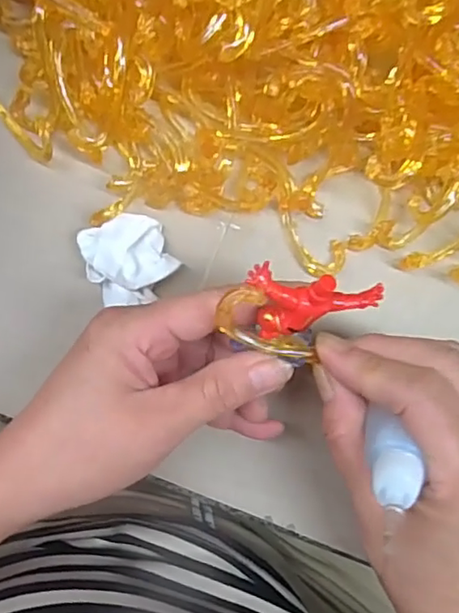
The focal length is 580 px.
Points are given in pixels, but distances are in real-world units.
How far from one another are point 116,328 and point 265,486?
0.12 metres

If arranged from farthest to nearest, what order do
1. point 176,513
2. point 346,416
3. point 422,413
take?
point 176,513 → point 346,416 → point 422,413

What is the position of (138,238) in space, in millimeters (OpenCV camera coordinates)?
(-43, -30, 269)

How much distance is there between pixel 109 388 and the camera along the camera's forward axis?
0.690 feet

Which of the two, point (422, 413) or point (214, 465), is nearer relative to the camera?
point (422, 413)

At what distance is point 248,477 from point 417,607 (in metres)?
0.10

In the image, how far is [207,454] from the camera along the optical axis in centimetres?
28.6

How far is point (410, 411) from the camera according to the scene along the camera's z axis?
0.20 m

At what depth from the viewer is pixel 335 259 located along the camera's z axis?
11.59 inches

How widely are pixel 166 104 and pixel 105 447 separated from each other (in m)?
0.16

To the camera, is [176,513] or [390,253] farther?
[176,513]

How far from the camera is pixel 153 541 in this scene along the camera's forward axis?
32.6 cm

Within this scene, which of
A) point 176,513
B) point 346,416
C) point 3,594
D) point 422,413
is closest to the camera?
point 422,413

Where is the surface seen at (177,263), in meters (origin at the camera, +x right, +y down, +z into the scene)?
(-0.025, -0.019, 0.273)

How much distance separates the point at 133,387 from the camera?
0.716ft

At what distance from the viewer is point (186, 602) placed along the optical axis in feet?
0.97

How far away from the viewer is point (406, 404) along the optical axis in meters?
0.20

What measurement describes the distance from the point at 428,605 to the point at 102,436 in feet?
0.48

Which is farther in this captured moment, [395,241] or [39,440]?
[395,241]

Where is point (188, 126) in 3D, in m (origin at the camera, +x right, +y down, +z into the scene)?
(-0.020, -0.083, 0.279)

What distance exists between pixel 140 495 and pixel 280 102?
0.25 meters

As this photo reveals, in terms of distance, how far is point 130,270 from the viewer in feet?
0.88

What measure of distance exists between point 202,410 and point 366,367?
63 millimetres
